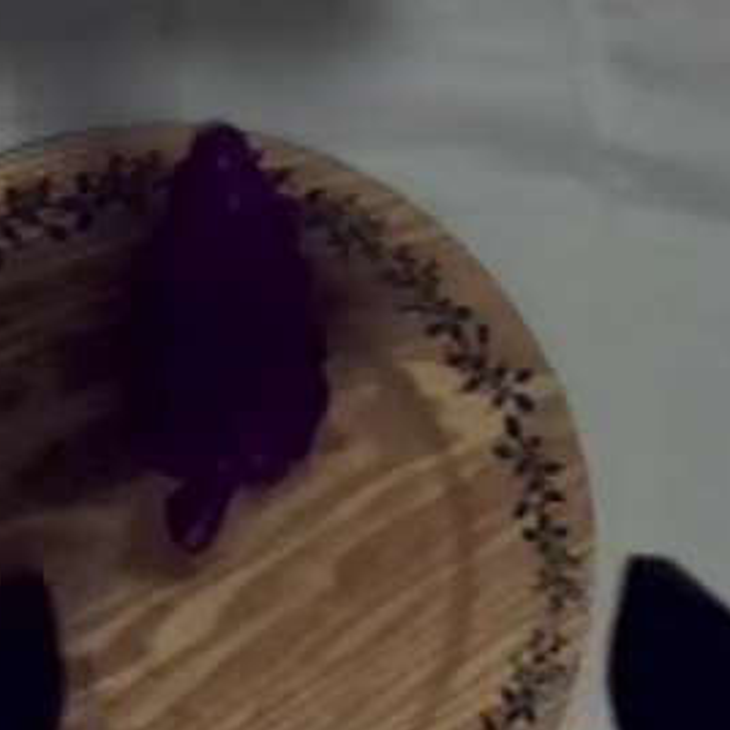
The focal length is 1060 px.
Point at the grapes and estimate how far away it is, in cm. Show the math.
Position in the image: (232, 336)
Edges: (214, 126), (234, 493)
Size in the image = sqrt((234 - 214)**2 + (493 - 126)**2) = 368 px
Real size ~ 11.3 cm
Distance = focal length * real size / size in the image = 1060 * 11.3 / 368 = 32.5 cm
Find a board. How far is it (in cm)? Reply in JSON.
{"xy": [363, 663], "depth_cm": 36.7}
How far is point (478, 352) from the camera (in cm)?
37.6
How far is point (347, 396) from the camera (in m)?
0.366
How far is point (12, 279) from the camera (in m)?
0.329
